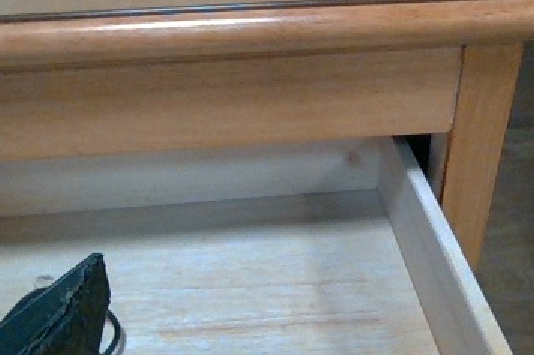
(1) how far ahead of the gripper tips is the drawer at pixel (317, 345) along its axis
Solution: 179 millimetres
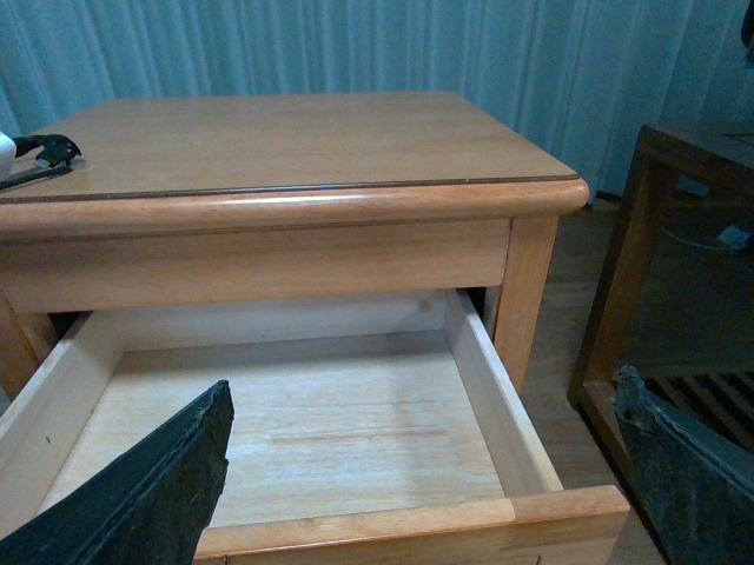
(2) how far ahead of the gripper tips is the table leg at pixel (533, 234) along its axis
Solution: 258 millimetres
